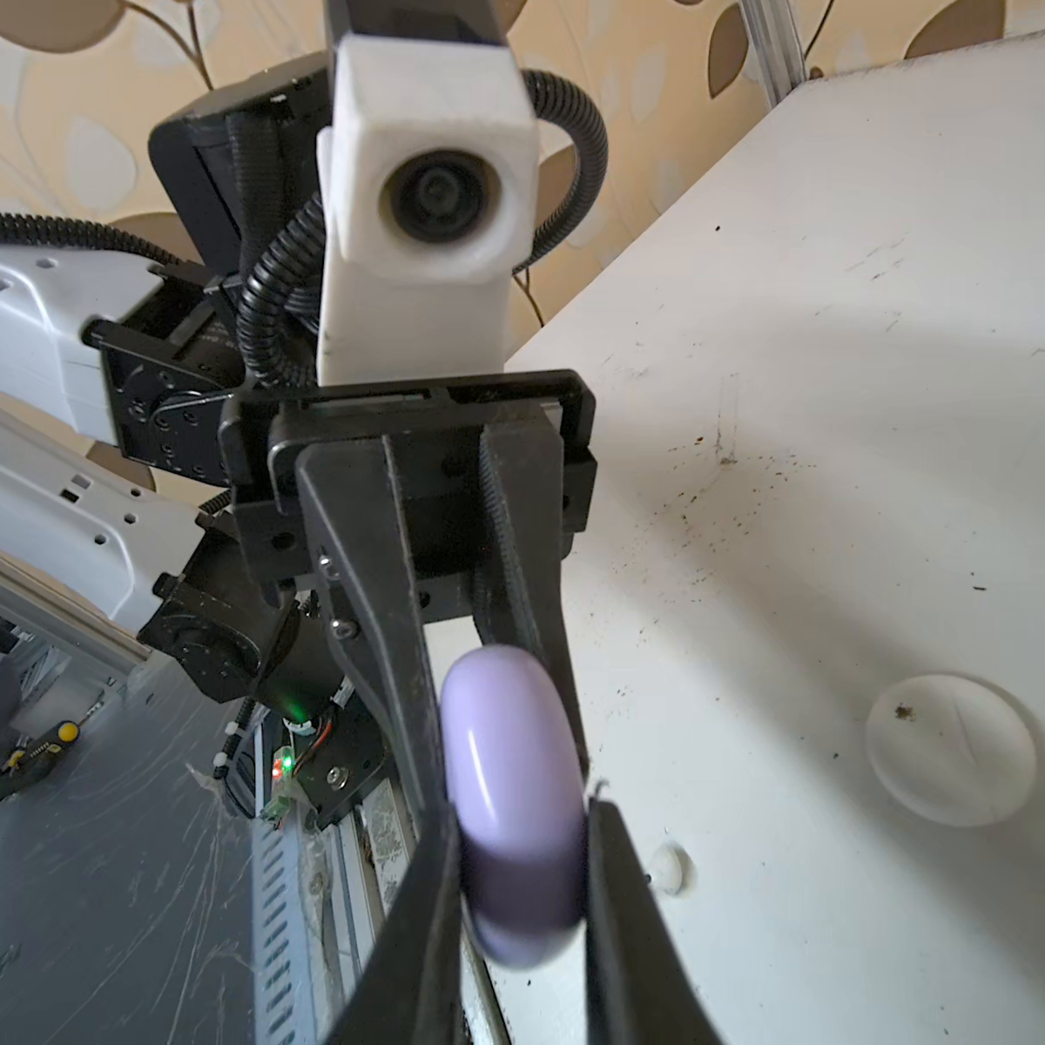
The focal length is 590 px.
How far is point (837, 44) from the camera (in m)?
0.645
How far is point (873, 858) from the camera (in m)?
0.209
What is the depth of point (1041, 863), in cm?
18.5
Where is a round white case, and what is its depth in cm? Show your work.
Pixel: (953, 749)
Opposite edges: (951, 675), (951, 825)
Apparent size = 825 − 675 = 150 px
True size ≈ 5.2 cm
Depth = focal length × true size / apparent size = 590 × 5.2 / 150 = 20.5 cm
